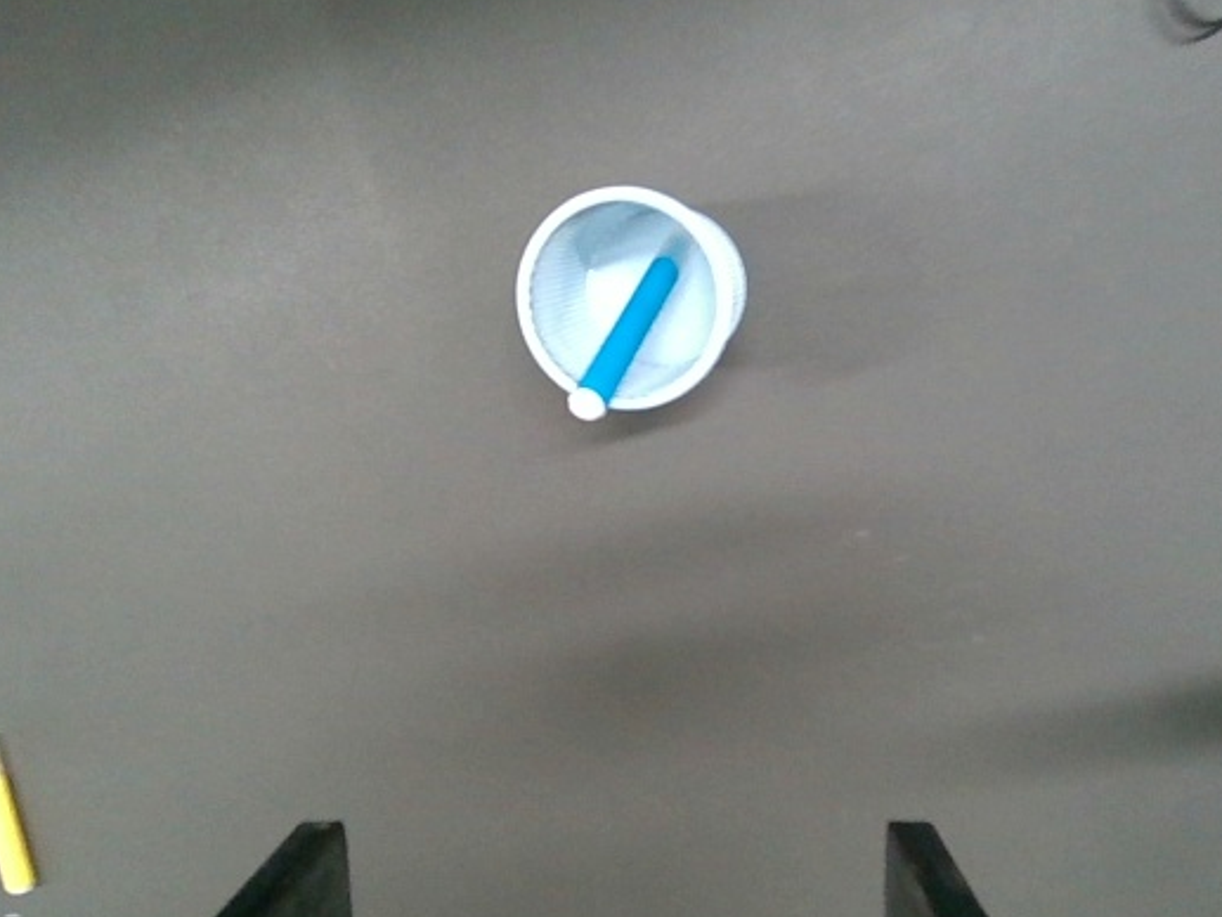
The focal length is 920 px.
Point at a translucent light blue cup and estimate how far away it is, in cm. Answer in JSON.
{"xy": [587, 258], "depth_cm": 44.9}
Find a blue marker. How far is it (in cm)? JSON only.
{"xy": [592, 398], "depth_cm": 37.8}
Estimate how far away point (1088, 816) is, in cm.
52.2
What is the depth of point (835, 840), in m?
0.56
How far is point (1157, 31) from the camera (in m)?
0.40
